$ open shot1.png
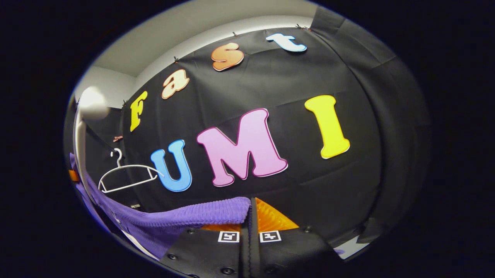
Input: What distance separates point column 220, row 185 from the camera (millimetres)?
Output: ~495 mm
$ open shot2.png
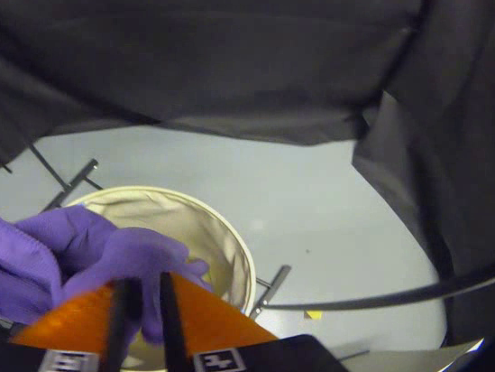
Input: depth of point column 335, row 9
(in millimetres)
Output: ~628 mm
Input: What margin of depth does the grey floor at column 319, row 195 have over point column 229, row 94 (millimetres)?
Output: ~171 mm
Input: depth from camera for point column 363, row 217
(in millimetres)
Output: ~1036 mm
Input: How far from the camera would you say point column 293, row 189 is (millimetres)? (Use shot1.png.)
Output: ~442 mm
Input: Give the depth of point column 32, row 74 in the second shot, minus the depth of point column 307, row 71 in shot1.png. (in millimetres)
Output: 189 mm
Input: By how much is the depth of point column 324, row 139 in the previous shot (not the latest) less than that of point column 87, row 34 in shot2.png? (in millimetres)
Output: 129 mm
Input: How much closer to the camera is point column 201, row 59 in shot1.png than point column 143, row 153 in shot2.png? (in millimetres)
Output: 437 mm
